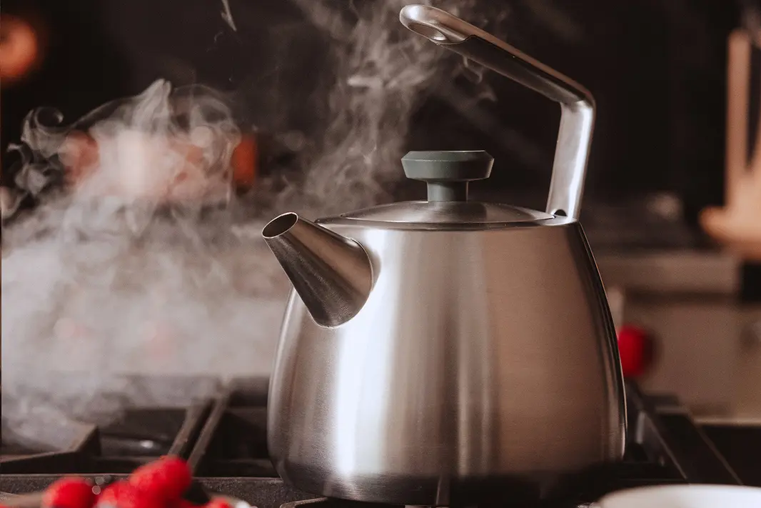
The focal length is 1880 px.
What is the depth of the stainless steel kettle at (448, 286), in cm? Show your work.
Endpoints: (442, 9), (442, 506)
True size ≈ 26.7 cm
Size in pixels = 506 - 9 = 497 px
Distance = focal length * true size / size in pixels = 1880 * 26.7 / 497 = 101.0 cm
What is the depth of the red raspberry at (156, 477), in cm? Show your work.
Endpoints: (128, 479), (191, 478)
True size ≈ 3.1 cm
Size in pixels = sqrt((191 - 128)^2 + (479 - 478)^2) = 63 px
Distance = focal length * true size / size in pixels = 1880 * 3.1 / 63 = 92.5 cm
